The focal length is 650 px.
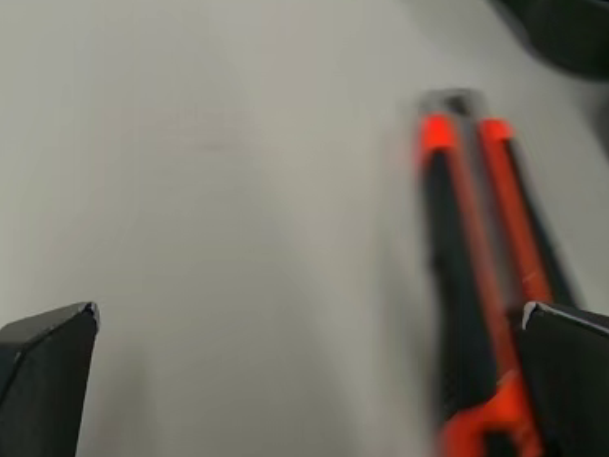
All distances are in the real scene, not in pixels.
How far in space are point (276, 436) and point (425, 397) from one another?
0.037m

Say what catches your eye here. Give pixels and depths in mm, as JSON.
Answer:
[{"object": "knife", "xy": [487, 389], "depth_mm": 146}]

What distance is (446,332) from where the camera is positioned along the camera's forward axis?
0.531 feet

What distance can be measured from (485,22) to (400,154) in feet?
0.276

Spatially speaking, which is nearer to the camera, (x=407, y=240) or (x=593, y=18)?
(x=407, y=240)

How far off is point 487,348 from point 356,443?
0.038m

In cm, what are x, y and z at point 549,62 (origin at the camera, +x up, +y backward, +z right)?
(5.9, -24.4, 8.7)

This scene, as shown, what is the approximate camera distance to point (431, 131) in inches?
8.14

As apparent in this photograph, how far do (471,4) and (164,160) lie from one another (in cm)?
14.2

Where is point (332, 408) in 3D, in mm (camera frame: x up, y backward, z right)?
(-42, -147, 6)

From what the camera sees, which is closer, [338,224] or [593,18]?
[338,224]

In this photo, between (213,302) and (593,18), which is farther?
(593,18)

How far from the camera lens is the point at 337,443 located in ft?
0.465

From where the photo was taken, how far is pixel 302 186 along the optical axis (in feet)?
0.626

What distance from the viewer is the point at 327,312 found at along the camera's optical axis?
16.4cm

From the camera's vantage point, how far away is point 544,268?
0.561 feet

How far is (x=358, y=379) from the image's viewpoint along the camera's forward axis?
0.501 ft

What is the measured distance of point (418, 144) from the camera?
0.676ft
